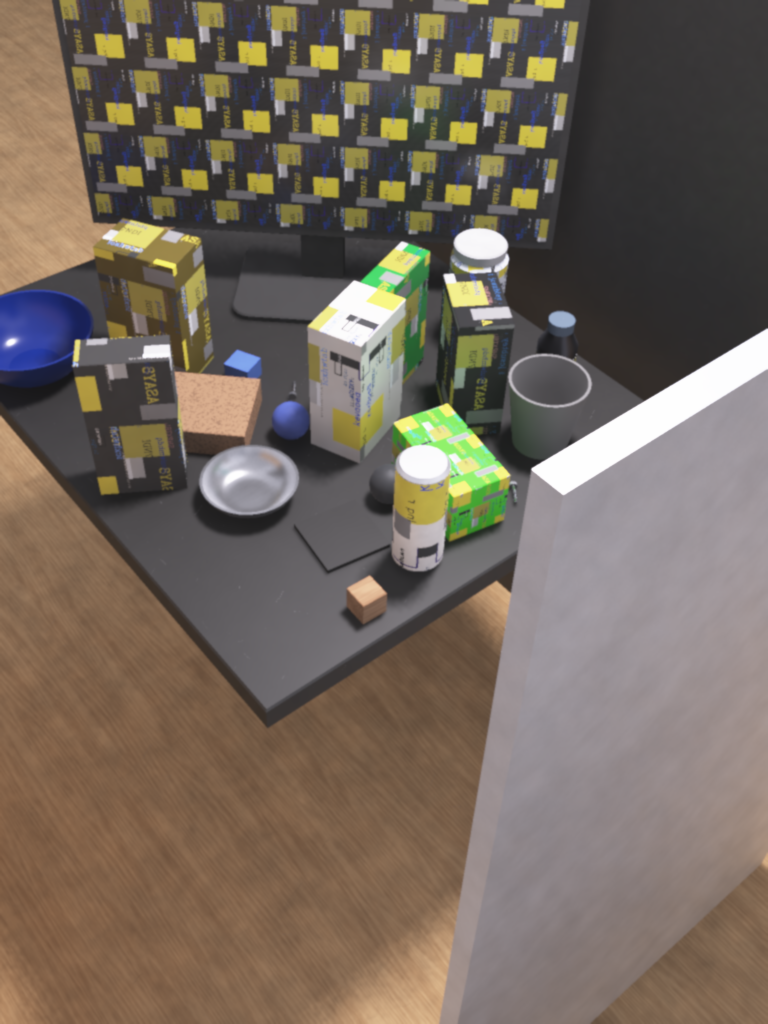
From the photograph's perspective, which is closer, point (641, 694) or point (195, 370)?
point (641, 694)

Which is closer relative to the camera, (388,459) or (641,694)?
(641,694)

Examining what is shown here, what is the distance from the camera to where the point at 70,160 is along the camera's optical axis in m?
2.902

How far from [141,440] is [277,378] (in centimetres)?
24.3

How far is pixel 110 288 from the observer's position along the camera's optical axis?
1.276 metres

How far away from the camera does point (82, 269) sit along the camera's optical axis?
150.3cm

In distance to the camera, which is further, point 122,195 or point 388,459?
point 122,195

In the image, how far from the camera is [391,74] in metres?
1.270

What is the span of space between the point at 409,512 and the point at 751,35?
57.3 cm

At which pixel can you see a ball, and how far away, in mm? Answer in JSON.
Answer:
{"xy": [383, 483], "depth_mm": 1186}

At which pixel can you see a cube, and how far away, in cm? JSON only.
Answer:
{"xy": [366, 599], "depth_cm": 108.8}

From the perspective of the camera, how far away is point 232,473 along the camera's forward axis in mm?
1233

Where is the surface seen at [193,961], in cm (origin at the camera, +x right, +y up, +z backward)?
(-25.2, -59.6, -149.0)

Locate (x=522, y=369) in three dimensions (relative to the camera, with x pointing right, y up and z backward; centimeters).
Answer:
(15.5, 15.9, -125.6)

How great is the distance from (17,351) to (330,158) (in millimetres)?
447

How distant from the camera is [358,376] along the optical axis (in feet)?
3.835

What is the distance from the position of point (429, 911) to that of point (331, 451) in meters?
0.687

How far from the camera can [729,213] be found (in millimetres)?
1214

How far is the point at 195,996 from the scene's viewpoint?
1458mm
